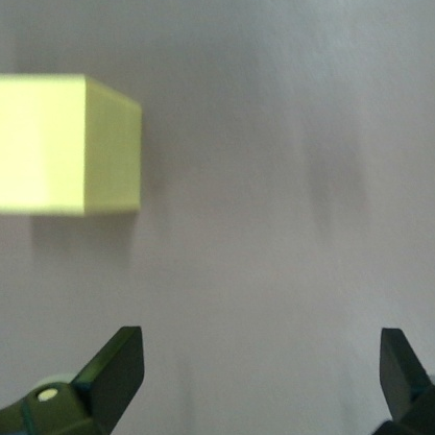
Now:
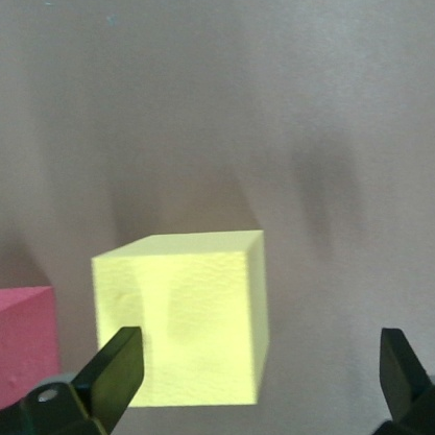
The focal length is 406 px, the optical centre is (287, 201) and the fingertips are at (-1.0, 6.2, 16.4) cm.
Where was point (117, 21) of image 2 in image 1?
out of view
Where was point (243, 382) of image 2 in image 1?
[76, 193]
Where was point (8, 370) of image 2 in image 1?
out of view
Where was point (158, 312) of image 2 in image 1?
[11, 130]
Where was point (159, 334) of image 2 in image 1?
[11, 148]
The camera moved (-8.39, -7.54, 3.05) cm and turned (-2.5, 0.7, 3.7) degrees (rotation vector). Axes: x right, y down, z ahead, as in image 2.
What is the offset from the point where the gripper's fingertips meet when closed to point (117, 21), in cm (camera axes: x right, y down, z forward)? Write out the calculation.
Same point in image 1: out of view, so can't triangulate
Depth by eye ≈ 21.3 cm
Right of the camera ≈ -9.0 cm
Down from the camera ≈ -9.6 cm
Offset = (right, down, depth) - fingertips = (-9.0, -9.6, 21.3) - (-1.0, 6.2, 16.4) = (-8.0, -15.8, 4.9) cm
Between the fingers? no
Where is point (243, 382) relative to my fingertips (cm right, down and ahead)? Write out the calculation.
Same point in image 1: (76, 193)
Lens distortion: small
Without the rotation = (76, 193) rotated by (2.5, -0.7, -3.7) degrees = (69, 189)
Shift in y = 189 - 382 = -193 px
Pixels from centre = 189 - 201 = -12 px
Depth = (focal length · move down - pixels from centre · move ahead) / shift = (406 · (-7.54) - (-12) · 3.05) / (-193) = (-3061.24 - (-36.6)) / (-193) = -3024.64 / (-193) = 15.7 cm
Right of the camera = (x - centre x) · depth / focal length = (243 - 287) · 15.7 / 406 = -1.7 cm
Down from the camera = (y - centre y) · depth / focal length = (382 - 201) · 15.7 / 406 = 7.0 cm
Offset = (right, down, depth) - fingertips = (-1.7, 7.0, 15.7) - (-1.0, 6.2, 16.4) = (-0.7, 0.8, -0.7) cm
Between the fingers? yes
